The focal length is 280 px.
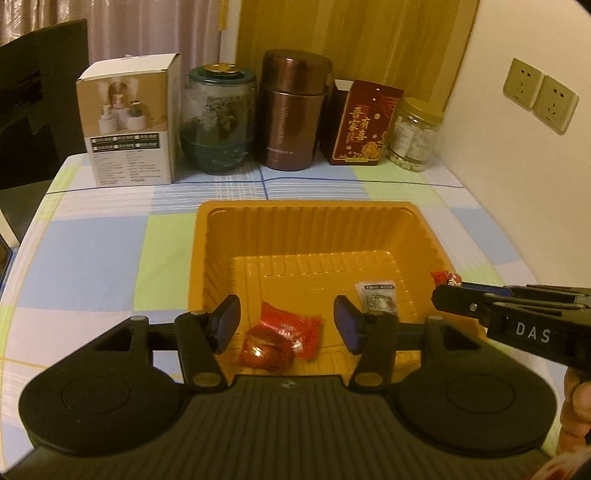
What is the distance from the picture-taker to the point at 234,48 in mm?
385

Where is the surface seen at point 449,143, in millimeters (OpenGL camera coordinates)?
(398, 224, -576)

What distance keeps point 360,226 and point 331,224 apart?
0.038 m

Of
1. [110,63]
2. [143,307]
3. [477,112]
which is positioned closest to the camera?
[143,307]

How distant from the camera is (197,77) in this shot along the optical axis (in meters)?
0.331

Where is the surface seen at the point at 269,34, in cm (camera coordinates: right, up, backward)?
(-3.2, 33.4, -37.5)

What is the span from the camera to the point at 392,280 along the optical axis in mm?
330

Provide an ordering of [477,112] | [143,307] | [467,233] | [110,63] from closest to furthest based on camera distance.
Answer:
[143,307] → [110,63] → [467,233] → [477,112]

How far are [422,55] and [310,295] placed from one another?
0.539 meters

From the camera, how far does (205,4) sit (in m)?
0.812

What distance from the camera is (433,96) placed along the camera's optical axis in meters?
0.530

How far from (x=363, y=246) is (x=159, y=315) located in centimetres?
25.9

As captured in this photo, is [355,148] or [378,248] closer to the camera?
[378,248]

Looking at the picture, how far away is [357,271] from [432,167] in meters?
0.406

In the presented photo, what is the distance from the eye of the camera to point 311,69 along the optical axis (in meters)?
0.356

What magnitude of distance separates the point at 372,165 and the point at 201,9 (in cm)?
101.0

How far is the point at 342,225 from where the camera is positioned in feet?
1.076

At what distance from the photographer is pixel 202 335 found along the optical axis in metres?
0.084

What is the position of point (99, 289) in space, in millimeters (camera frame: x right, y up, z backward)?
(-213, -62, -253)

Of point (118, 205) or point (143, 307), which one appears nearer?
point (143, 307)

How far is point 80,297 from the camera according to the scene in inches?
9.43

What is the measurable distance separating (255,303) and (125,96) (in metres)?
0.305

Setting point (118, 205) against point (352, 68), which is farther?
point (352, 68)
